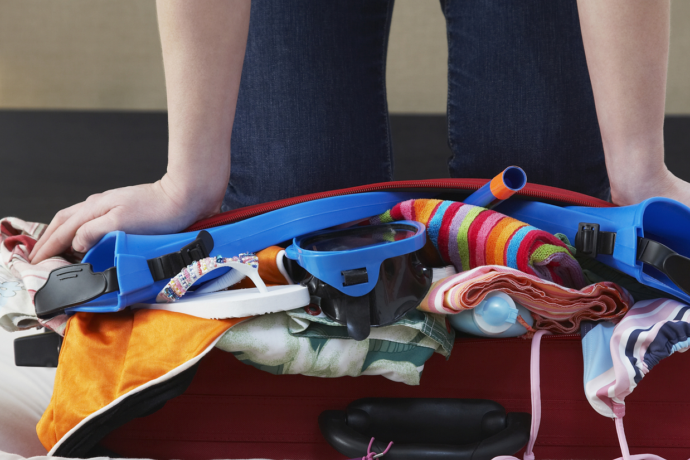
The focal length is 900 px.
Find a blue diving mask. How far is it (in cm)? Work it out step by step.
Location: (363, 272)
Endpoints: (289, 271), (432, 274)
Apparent span = √((432 − 289)² + (274 − 271)²) = 143 px
Actual span ≈ 13.0 cm
Depth = focal length × actual span ÷ apparent span = 900 × 13.0 ÷ 143 = 81.8 cm
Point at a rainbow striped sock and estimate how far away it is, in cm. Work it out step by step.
Location: (487, 240)
Endpoints: (383, 213), (581, 271)
Apparent span = √((581 − 383)² + (271 − 213)²) = 206 px
Actual span ≈ 20.5 cm
Depth = focal length × actual span ÷ apparent span = 900 × 20.5 ÷ 206 = 89.6 cm
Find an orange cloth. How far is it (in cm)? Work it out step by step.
Location: (129, 353)
Endpoints: (37, 427), (280, 251)
Apparent span = √((280 − 37)² + (427 − 251)²) = 300 px
Actual span ≈ 27.2 cm
Depth = focal length × actual span ÷ apparent span = 900 × 27.2 ÷ 300 = 81.6 cm
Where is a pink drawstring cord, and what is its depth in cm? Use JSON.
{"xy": [533, 429], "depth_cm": 85.9}
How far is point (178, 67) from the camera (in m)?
0.961
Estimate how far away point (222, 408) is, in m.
0.883
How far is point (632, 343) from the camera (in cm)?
79.0
